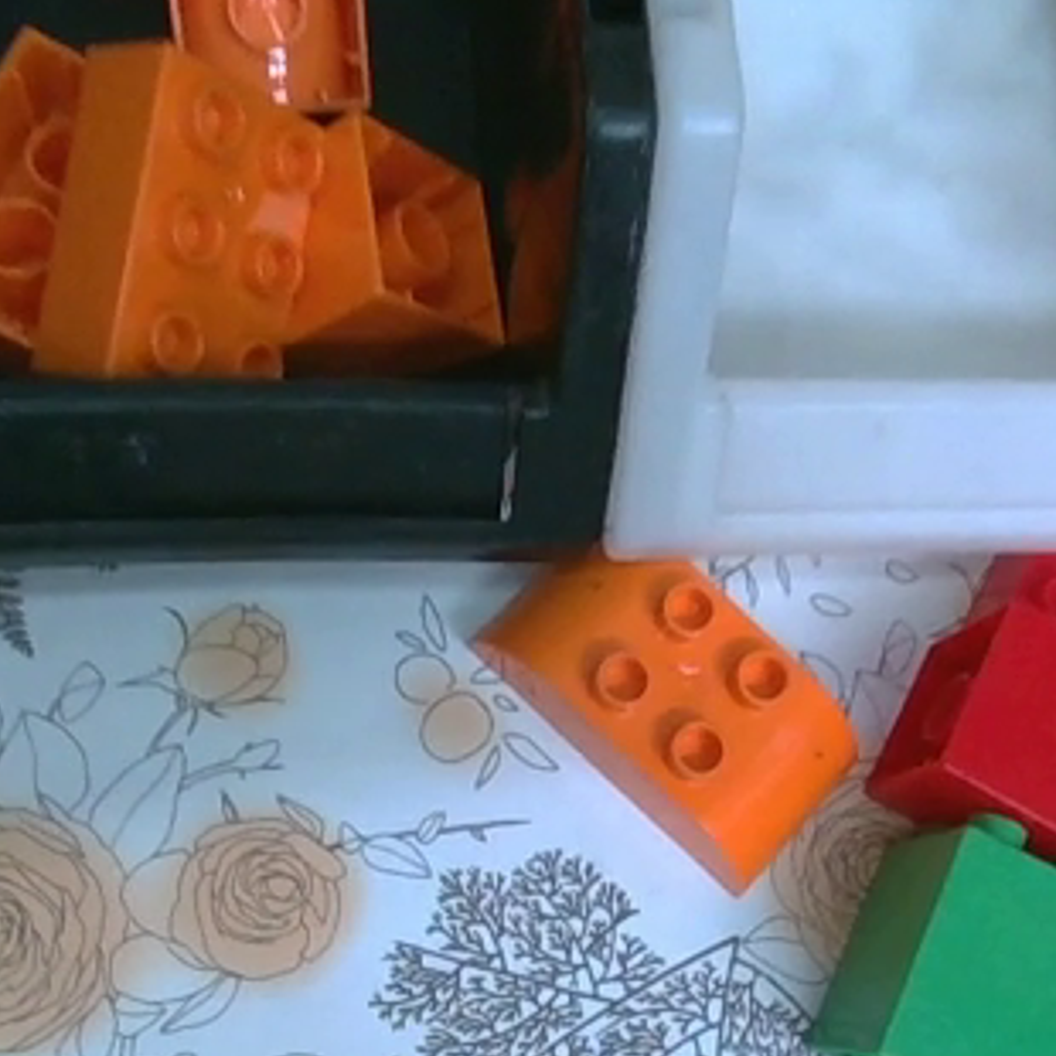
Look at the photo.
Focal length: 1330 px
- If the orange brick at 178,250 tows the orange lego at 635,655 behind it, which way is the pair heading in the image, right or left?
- left
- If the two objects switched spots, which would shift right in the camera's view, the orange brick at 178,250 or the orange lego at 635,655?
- the orange brick
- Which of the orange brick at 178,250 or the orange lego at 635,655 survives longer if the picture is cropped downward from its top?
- the orange lego
